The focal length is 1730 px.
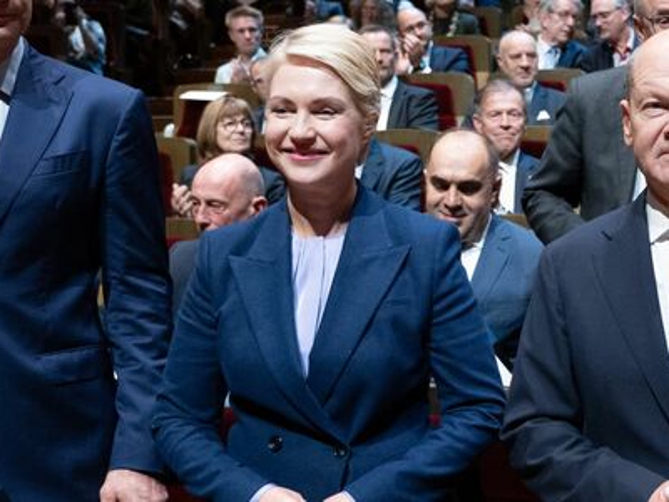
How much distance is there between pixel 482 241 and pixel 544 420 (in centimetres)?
145

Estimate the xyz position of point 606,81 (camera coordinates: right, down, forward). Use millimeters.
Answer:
(443, -277, 2830)

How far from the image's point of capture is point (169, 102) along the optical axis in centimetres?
927

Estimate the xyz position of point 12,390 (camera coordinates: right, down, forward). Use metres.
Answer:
(-0.37, 0.16, 1.98)

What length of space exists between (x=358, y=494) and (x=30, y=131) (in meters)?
0.56

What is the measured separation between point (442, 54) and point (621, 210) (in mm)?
6580

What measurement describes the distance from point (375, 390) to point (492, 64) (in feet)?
24.2

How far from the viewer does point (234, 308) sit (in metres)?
2.02

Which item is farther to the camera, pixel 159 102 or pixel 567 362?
pixel 159 102

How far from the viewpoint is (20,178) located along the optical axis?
195 cm

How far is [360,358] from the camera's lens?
1.96 m

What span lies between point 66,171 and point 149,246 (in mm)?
131

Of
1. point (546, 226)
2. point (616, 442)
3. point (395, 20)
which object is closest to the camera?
point (616, 442)

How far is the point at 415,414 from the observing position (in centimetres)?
201

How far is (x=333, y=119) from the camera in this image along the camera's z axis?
199cm

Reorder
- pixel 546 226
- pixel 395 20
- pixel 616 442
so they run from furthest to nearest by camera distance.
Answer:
pixel 395 20 → pixel 546 226 → pixel 616 442

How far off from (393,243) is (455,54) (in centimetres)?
658

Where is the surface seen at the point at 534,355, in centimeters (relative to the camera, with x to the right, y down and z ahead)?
(22, 12, 195)

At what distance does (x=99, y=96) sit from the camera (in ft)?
6.61

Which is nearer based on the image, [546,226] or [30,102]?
[30,102]

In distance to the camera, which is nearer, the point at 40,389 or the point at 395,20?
the point at 40,389

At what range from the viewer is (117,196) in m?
1.99

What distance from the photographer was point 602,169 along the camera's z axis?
2.82 meters
